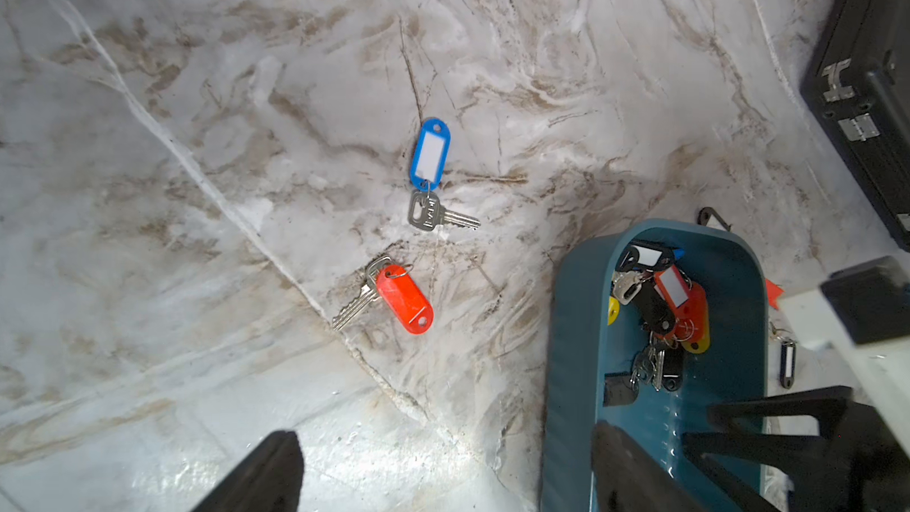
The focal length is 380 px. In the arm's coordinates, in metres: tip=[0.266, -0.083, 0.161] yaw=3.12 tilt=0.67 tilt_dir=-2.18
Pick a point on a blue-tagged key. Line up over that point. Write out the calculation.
Blue-tagged key: pixel (427, 163)
Where the gripper would land: (350, 339)
Offset right in the image ~ 0.047 m
Offset up in the image ~ 0.104 m
Image right, in the arm's axes = (cos(yaw), sin(yaw)) = (cos(3.12), sin(3.12)) = (-1.000, 0.022)
Image up, in the arm's axes = (-sin(yaw), cos(yaw)) = (-0.022, -1.000)
Move = offset right * image right + offset up * image up = 0.047 * (-1.000, 0.022) + 0.104 * (-0.022, -1.000) = (-0.049, -0.103) m
Goal = tip + move = (0.266, -0.083) + (-0.049, -0.103) = (0.217, -0.186) m
Distance to move = sqrt((-0.049)**2 + (-0.103)**2) = 0.114 m
Lined up already (within 0.02 m)? 0.114 >= 0.02, so no
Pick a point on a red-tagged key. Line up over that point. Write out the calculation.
Red-tagged key: pixel (402, 297)
Where the gripper would land: (350, 339)
Offset right in the image ~ 0.031 m
Offset up in the image ~ 0.023 m
Image right, in the arm's axes = (cos(yaw), sin(yaw)) = (cos(3.12), sin(3.12)) = (-1.000, 0.022)
Image up, in the arm's axes = (-sin(yaw), cos(yaw)) = (-0.022, -1.000)
Move = offset right * image right + offset up * image up = 0.031 * (-1.000, 0.022) + 0.023 * (-0.022, -1.000) = (-0.032, -0.022) m
Goal = tip + move = (0.266, -0.083) + (-0.032, -0.022) = (0.234, -0.105) m
Distance to move = sqrt((-0.032)**2 + (-0.022)**2) = 0.039 m
Lined up already (within 0.02 m)? 0.039 >= 0.02, so no
